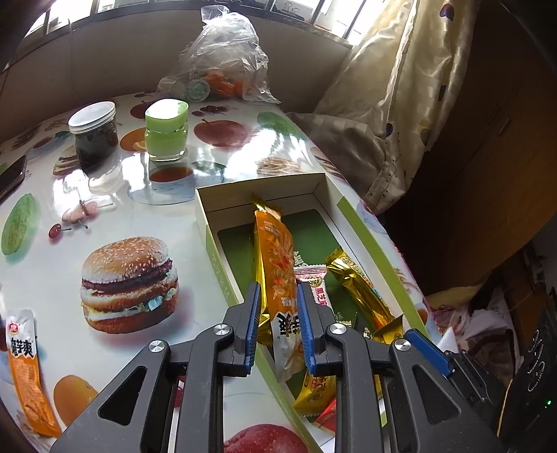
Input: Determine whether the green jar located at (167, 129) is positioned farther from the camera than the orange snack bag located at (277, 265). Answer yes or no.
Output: Yes
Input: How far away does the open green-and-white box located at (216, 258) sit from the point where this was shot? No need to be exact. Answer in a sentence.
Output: From the viewpoint of this photo, the open green-and-white box located at (216, 258) is 6 inches away.
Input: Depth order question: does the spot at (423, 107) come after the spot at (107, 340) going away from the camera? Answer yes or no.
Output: Yes
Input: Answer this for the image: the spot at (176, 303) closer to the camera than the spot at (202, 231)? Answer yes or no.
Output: Yes
